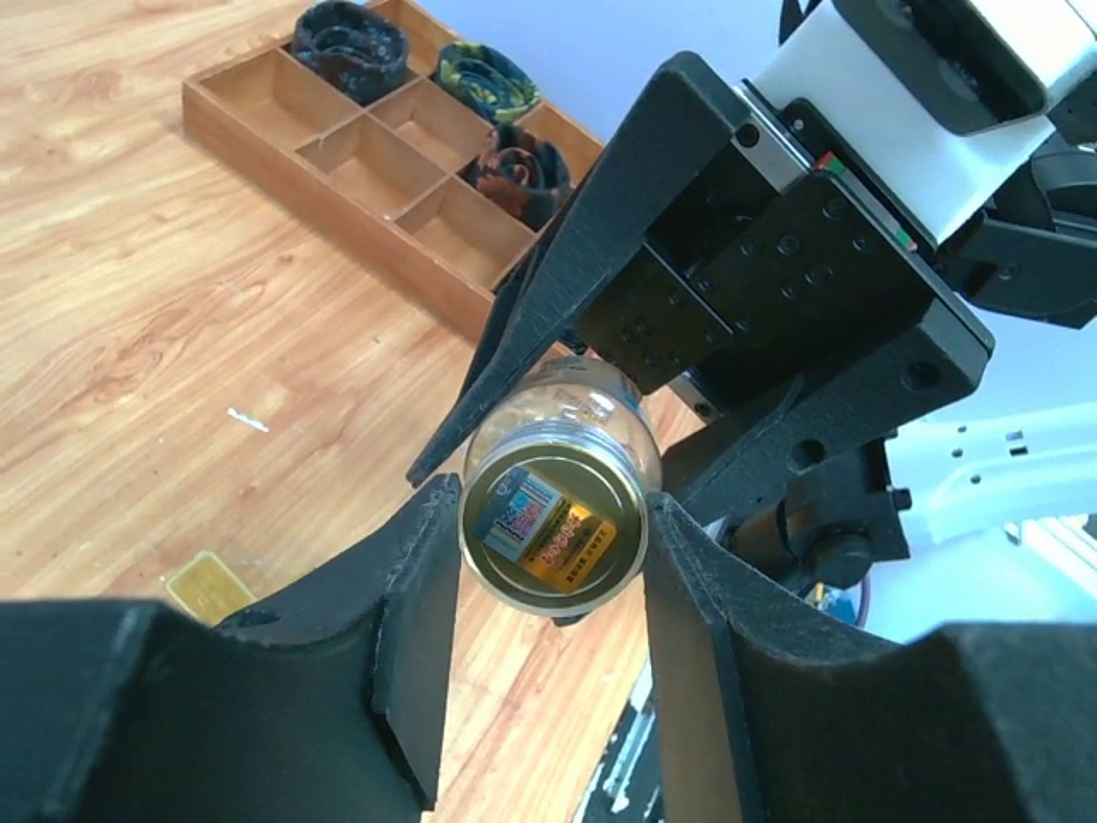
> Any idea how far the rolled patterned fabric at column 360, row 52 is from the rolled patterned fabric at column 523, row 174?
Approx. 0.165 m
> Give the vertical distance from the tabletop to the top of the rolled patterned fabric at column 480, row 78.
Approx. 0.064 m
